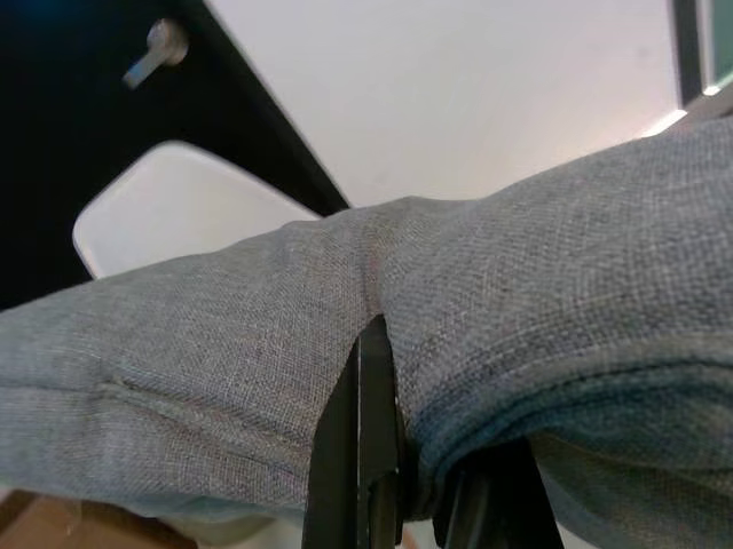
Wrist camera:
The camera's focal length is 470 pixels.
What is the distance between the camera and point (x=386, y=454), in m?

I'd say 0.065 m.

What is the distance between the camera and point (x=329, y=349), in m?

I'd say 0.108 m.

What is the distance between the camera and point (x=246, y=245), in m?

I'd say 0.151 m.

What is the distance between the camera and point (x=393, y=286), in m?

I'd say 0.094 m.

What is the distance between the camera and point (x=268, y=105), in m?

I'd say 0.842 m.

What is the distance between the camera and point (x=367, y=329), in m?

I'd say 0.092 m.

